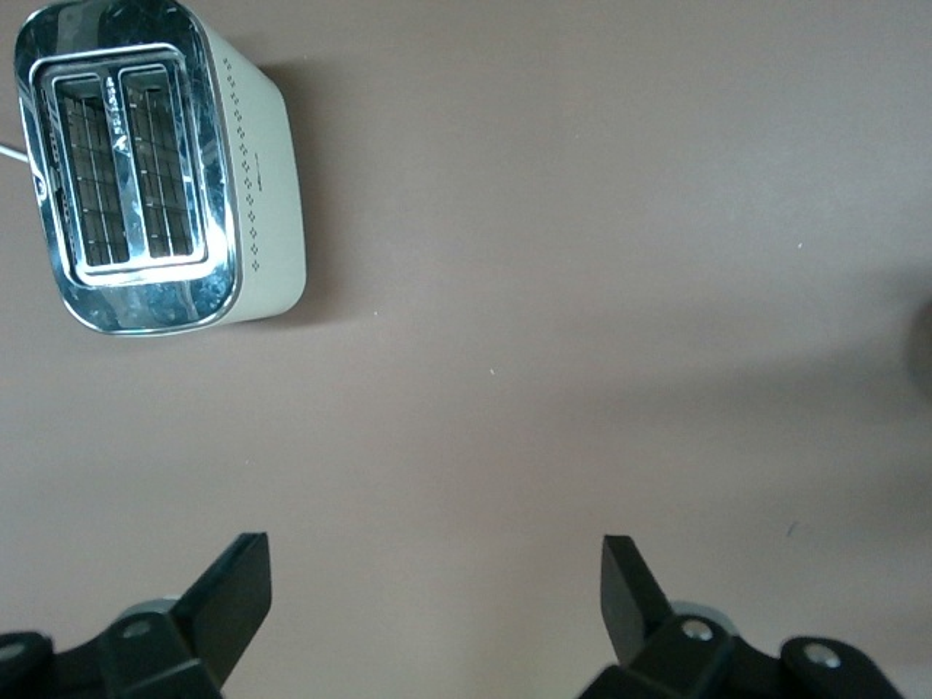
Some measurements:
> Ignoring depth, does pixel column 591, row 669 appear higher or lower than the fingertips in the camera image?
lower
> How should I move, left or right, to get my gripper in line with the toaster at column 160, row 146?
left
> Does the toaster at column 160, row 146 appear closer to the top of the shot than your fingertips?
yes
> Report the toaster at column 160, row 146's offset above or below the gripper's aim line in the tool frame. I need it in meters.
up: 0.207 meters
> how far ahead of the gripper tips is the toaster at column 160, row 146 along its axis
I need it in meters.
about 0.312 meters
